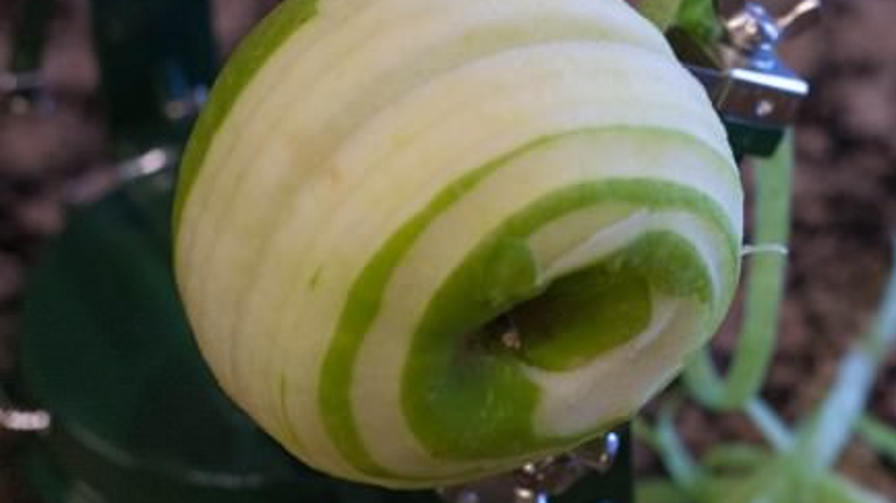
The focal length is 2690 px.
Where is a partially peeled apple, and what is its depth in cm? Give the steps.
Position in the image: (452, 216)
Endpoints: (187, 311), (721, 125)
Span in the image = sqrt((721 - 187)^2 + (311 - 125)^2) = 565 px
Real span: about 7.2 cm
Depth = focal length * real span / span in the image = 2690 * 7.2 / 565 = 34.3 cm
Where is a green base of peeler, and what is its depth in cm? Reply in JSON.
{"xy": [218, 462], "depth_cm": 46.9}
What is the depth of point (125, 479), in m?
0.475
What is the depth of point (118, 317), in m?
0.492
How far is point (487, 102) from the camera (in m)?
0.333
